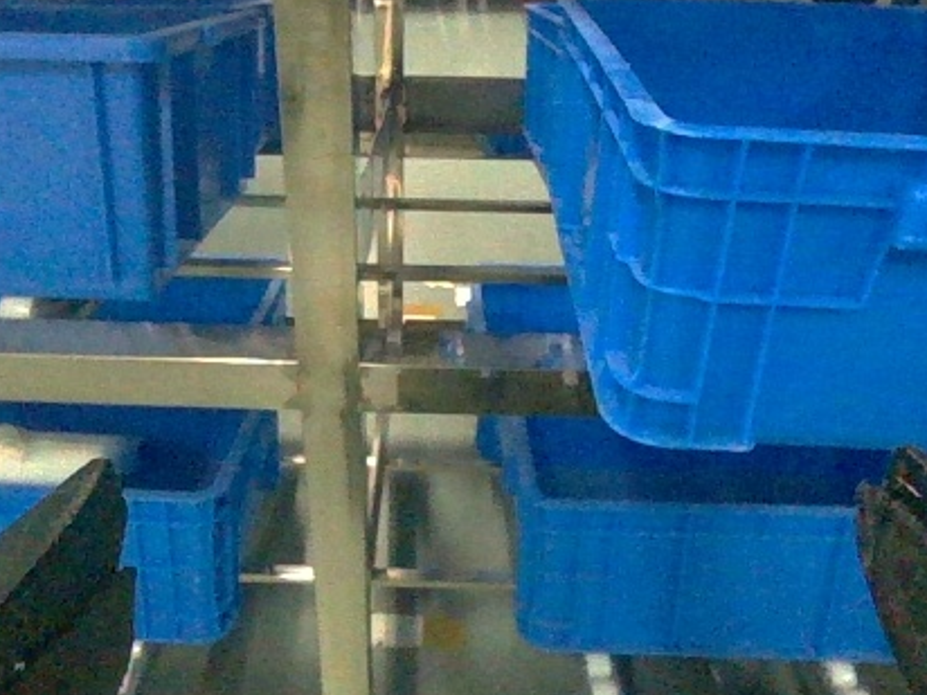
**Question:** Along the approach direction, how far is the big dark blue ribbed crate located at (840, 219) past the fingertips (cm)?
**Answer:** 27.5

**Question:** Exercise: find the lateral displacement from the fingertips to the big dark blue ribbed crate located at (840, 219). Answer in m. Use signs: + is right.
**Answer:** 0.175

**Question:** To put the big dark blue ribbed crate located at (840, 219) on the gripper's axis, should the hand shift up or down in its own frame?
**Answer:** down

